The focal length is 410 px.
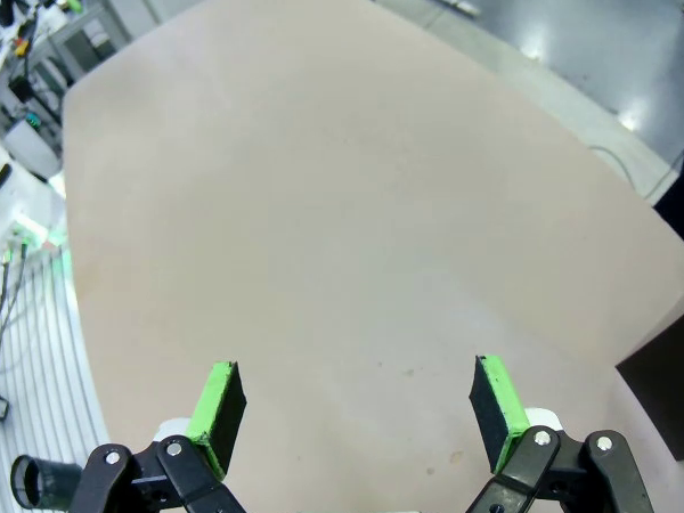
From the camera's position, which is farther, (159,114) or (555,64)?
(555,64)

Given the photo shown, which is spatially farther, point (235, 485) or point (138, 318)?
point (138, 318)

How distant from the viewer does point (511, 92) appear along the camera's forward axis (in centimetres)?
46.5

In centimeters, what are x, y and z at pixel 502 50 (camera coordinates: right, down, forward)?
(80.2, -103.5, 181.1)

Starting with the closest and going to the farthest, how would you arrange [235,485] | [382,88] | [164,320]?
[235,485]
[164,320]
[382,88]

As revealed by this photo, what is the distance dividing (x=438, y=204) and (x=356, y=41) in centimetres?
33.3

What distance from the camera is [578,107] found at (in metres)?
1.552

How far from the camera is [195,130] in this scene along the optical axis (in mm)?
550

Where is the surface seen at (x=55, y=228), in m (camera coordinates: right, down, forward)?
(-0.594, -0.061, 0.721)

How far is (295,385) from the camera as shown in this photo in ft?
1.145

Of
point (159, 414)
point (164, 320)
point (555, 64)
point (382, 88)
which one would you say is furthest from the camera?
point (555, 64)

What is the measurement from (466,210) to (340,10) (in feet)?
1.539

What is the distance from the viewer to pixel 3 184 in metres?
0.603

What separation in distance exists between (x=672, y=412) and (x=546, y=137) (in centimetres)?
31.9

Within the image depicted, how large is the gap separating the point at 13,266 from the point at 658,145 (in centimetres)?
223.4

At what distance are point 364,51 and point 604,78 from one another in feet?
5.719

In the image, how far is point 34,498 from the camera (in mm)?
397

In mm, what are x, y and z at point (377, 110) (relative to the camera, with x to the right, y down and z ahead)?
(44, -180, 491)

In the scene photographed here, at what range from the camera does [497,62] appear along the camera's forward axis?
5.802ft

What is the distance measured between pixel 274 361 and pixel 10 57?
2.410 metres

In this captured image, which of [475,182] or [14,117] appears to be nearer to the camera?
[475,182]

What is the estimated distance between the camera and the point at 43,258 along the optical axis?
0.713 m

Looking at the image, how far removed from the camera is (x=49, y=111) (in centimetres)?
181.0
